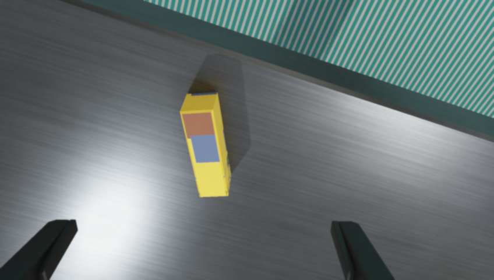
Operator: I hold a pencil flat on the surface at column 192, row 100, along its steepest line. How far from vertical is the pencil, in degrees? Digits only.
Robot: 0
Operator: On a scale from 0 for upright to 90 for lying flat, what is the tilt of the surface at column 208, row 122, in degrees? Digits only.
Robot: 90
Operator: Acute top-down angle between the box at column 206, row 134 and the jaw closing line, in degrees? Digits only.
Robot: 83
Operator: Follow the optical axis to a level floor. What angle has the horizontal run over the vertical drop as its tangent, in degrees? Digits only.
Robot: 35
